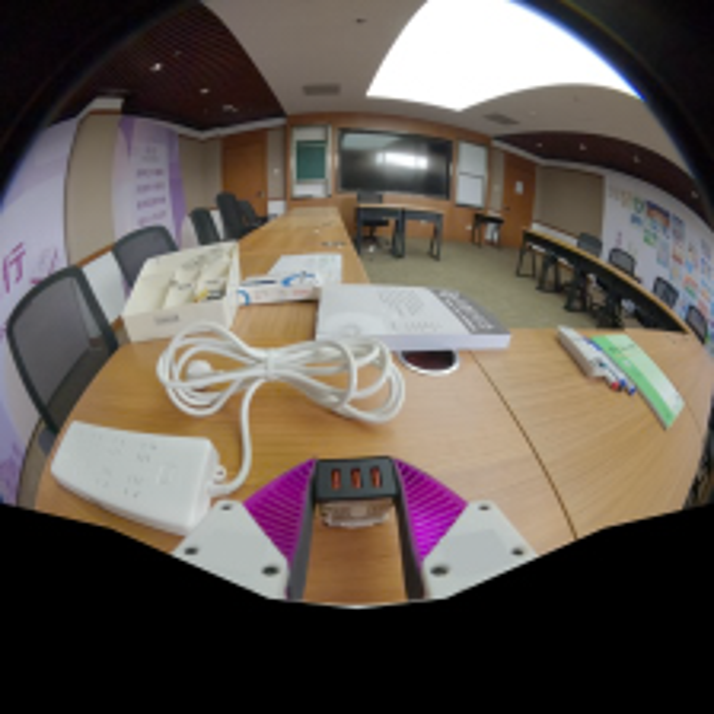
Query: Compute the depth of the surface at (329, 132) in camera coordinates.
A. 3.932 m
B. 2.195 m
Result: A
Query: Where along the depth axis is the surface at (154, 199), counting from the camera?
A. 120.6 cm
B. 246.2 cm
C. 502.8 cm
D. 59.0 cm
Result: B
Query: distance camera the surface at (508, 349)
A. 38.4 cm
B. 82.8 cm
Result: A
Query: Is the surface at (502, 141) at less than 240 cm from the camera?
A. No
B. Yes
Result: A
